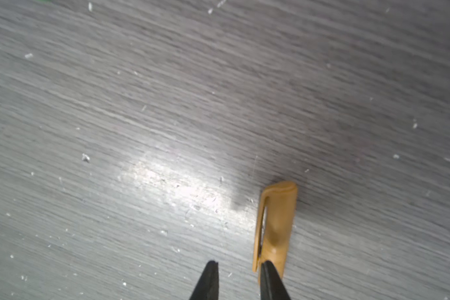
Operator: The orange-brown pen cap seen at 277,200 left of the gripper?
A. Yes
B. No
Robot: B
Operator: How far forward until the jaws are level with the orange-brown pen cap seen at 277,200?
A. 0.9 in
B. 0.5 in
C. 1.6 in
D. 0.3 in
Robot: A
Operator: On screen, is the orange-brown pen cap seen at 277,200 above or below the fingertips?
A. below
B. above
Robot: B
